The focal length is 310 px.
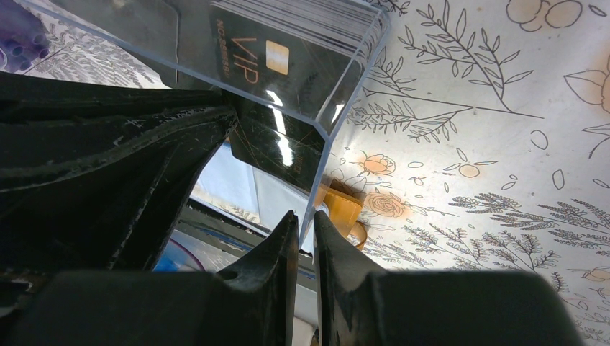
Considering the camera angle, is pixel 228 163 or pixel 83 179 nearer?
pixel 83 179

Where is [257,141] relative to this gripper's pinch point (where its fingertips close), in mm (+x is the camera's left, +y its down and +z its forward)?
(23, -35, -2)

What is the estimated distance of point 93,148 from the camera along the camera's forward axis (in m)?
0.076

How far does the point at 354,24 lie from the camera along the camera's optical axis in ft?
0.333

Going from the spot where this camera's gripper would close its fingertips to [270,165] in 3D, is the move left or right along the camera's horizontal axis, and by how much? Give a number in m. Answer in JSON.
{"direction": "left", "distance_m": 0.018}

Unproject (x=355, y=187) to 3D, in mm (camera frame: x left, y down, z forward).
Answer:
(-31, 7, 204)

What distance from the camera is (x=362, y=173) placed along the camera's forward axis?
189mm

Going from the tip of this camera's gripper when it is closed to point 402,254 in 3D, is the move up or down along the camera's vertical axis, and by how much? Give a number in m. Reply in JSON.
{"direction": "down", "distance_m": 0.043}

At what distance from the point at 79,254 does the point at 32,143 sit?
41mm

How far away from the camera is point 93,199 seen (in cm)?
9.1

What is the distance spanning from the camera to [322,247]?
0.097 metres

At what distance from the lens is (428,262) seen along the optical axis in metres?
0.241

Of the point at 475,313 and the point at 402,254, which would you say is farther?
the point at 402,254

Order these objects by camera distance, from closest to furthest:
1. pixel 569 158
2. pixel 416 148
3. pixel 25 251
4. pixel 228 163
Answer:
pixel 25 251
pixel 569 158
pixel 416 148
pixel 228 163

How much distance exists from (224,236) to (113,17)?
1.203ft

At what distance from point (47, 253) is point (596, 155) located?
183mm

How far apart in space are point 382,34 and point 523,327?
10.5cm

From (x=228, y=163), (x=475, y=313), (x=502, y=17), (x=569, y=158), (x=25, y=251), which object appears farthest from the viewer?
(x=228, y=163)

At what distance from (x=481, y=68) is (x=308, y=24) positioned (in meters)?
0.064

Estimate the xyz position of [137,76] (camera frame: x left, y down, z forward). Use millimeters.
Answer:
(117, -69, 213)

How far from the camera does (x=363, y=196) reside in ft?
0.682

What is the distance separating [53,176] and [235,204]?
0.232 meters

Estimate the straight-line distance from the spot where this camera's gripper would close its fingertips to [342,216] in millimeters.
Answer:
71

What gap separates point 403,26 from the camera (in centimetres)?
11.1

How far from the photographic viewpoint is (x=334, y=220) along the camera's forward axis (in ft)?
0.724

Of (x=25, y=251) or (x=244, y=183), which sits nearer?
(x=25, y=251)

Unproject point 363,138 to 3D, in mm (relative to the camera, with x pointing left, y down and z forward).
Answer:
(-29, -20, 165)
